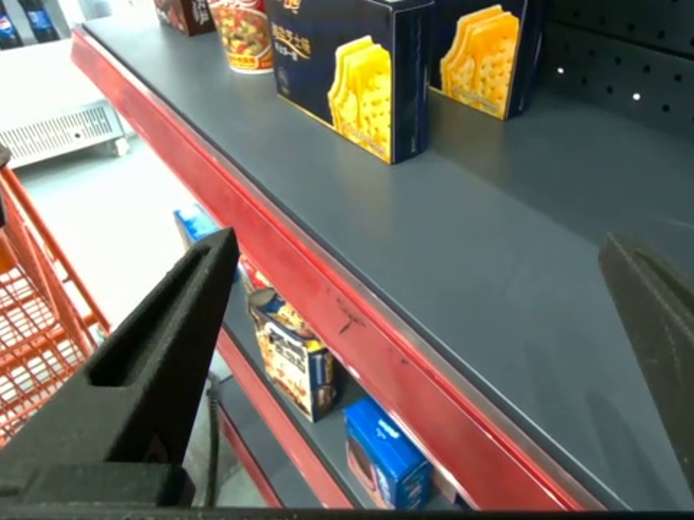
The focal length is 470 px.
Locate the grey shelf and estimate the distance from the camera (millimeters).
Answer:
(508,289), 278 millimeters

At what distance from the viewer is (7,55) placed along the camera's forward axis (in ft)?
6.09

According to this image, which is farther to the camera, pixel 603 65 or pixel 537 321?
pixel 603 65

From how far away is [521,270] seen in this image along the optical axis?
28.9 centimetres

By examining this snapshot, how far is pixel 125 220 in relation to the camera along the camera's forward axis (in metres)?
1.70

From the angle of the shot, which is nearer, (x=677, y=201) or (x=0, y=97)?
(x=677, y=201)

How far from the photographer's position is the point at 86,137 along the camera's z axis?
6.325 feet

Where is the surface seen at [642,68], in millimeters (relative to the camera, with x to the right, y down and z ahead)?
(254, -165, 382)

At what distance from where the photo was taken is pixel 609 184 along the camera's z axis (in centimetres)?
34.7

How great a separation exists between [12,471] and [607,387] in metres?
0.24

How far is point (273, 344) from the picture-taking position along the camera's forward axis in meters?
0.61

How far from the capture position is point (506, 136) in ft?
1.33

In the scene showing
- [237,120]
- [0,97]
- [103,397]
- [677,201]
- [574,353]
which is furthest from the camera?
[0,97]

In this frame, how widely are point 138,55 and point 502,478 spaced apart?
594mm

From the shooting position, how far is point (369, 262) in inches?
11.96

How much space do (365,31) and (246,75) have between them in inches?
9.05

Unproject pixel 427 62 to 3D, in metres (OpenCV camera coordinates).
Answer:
(0.060, -0.147, 0.347)

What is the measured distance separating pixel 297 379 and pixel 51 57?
1.89 meters
